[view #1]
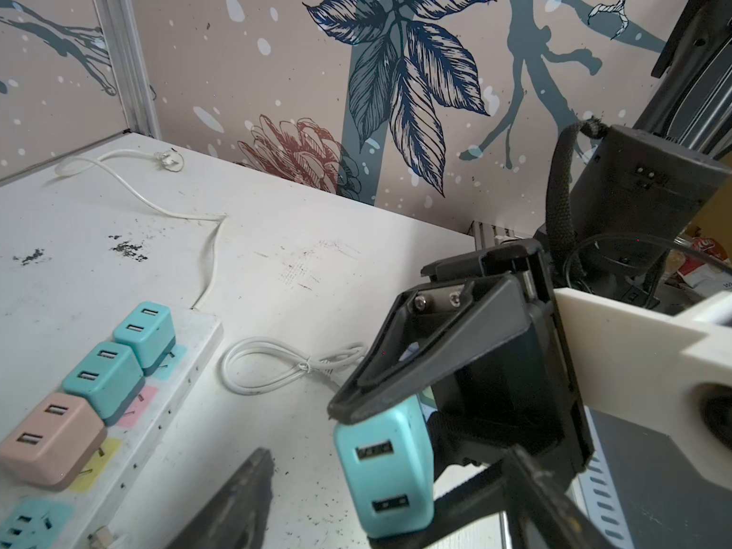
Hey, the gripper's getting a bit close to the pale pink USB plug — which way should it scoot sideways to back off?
right

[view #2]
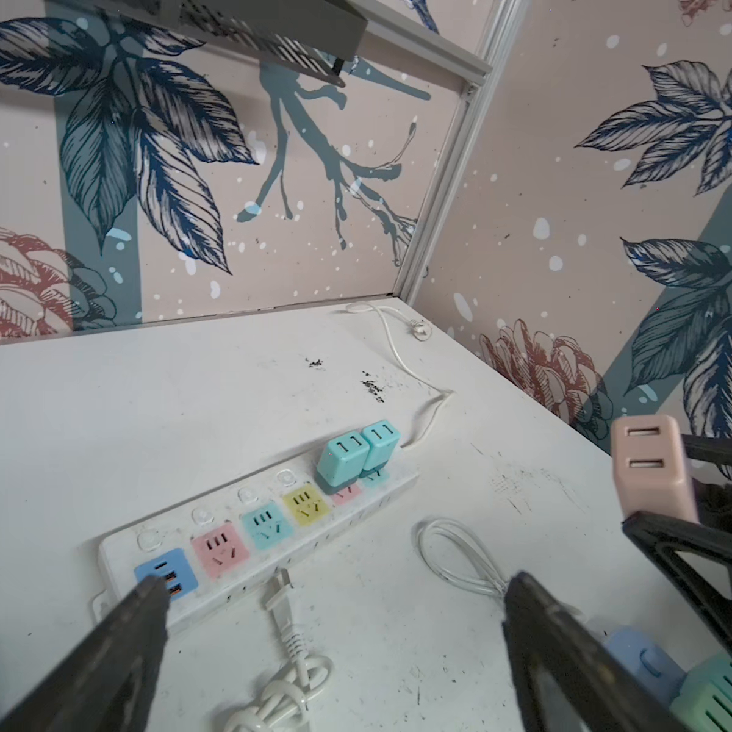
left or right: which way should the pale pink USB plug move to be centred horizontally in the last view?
left

